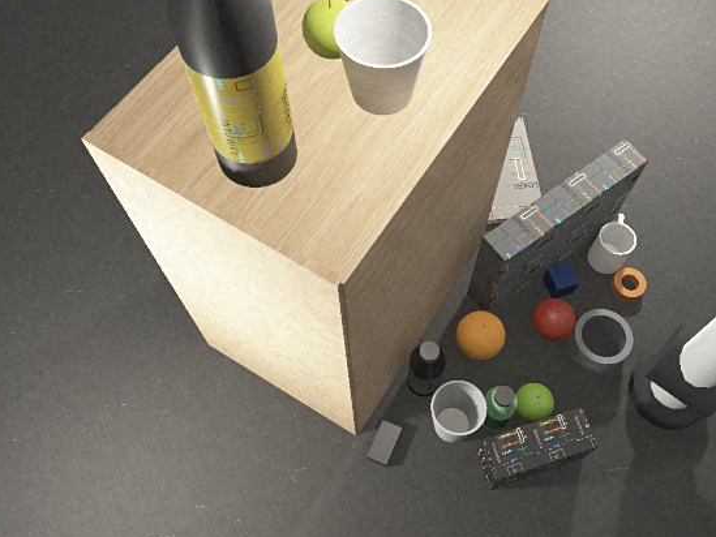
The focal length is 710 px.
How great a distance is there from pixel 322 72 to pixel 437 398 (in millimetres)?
551

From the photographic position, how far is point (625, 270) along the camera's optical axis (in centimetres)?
124.4

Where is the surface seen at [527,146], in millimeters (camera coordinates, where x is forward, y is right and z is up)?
(1374, 333, 240)

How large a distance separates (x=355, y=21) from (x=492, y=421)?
66.5cm

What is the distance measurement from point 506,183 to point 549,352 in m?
0.34

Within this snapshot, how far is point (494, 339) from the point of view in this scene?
1.14m

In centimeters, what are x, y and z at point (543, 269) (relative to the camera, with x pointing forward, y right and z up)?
(123.4, 32.8, -0.1)

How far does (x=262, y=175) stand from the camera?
66.5 cm

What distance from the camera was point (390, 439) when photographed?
1120 mm

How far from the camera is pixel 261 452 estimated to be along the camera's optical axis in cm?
113.8

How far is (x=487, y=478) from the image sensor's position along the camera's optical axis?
110.0 centimetres

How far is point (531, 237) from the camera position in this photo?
1.06 meters

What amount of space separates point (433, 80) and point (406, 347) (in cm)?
50.8

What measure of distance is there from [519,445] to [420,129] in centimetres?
55.0

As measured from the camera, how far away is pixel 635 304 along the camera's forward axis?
1.23 metres

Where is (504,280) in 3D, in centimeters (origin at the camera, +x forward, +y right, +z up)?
(112.4, 23.5, -2.0)

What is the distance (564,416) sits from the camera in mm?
1054
